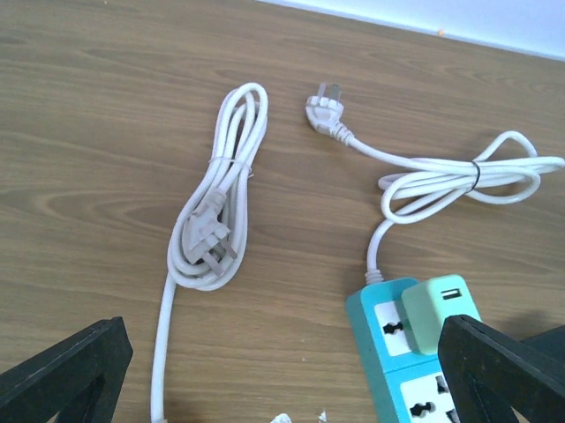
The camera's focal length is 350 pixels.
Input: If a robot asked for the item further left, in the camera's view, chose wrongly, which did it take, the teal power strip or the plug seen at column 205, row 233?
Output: the teal power strip
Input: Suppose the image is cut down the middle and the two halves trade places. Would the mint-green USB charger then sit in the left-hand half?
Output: yes
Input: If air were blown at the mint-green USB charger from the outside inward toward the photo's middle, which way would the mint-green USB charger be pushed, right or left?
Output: left
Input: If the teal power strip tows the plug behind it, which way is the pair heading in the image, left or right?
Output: right
